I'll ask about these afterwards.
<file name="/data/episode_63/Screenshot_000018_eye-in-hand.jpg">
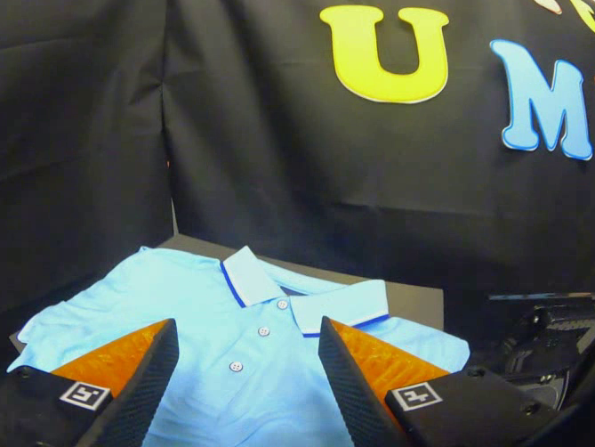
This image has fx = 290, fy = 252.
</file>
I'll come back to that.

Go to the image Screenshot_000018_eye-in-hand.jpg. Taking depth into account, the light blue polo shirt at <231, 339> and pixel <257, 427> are 9.5 centimeters apart.
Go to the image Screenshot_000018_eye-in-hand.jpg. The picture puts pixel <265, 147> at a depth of 73.2 centimeters.
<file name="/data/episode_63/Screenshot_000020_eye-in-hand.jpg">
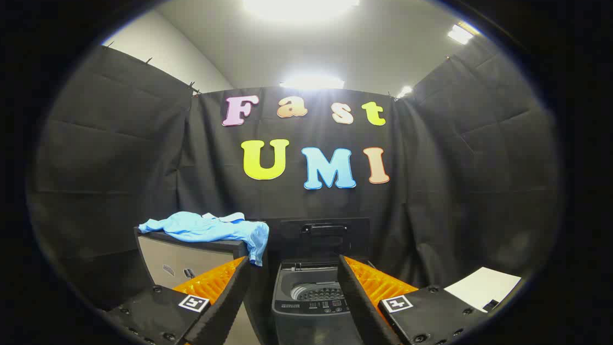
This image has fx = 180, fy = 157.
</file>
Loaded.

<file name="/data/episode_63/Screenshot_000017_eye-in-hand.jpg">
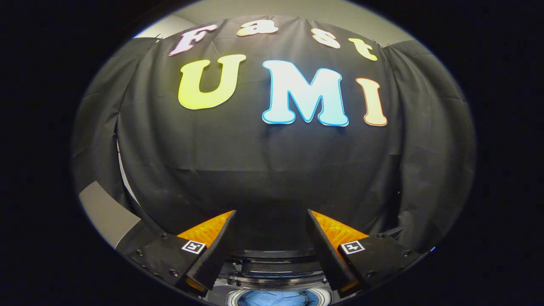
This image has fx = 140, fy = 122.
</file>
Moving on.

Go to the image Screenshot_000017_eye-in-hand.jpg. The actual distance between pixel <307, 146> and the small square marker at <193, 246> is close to 50.0 centimeters.
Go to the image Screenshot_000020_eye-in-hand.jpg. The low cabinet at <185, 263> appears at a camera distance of 32.6 centimeters.
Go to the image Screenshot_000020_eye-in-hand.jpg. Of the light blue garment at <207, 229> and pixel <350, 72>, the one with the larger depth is pixel <350, 72>.
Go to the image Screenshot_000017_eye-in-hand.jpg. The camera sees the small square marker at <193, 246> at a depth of 5.9 centimeters.
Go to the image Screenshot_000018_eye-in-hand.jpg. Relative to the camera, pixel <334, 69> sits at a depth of 62.5 centimeters.
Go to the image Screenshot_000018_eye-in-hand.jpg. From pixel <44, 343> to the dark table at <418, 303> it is 37.9 centimeters.
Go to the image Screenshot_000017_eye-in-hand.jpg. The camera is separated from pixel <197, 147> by 51.5 centimeters.
